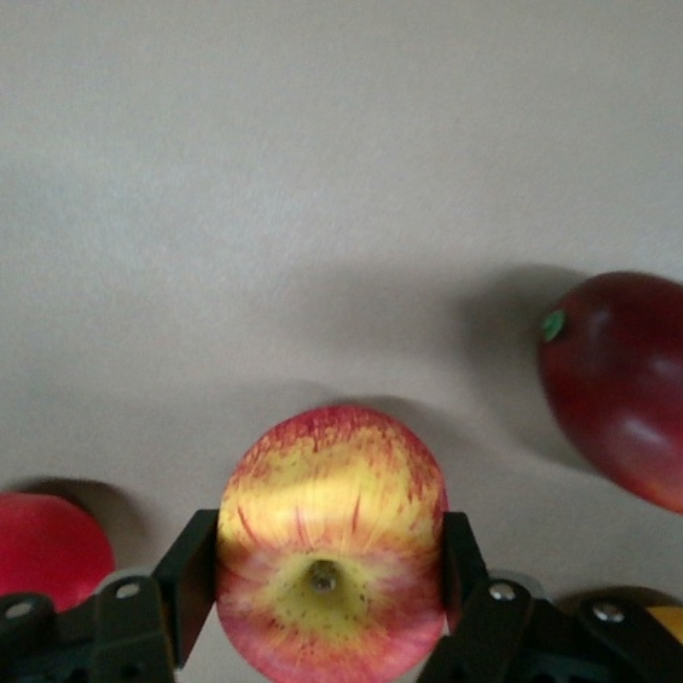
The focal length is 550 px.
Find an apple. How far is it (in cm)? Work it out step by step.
Pixel: (329, 584)
Opposite edges: (218, 544), (440, 544)
Size in the image = 440 - 218 = 222 px
Physical size ≈ 5.6 cm
Distance = focal length · physical size / size in the image = 550 · 5.6 / 222 = 13.9 cm
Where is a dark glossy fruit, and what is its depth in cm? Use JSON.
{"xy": [678, 387], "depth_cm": 14.2}
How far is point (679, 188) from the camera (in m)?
0.187
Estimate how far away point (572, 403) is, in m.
0.159
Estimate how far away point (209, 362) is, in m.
0.204
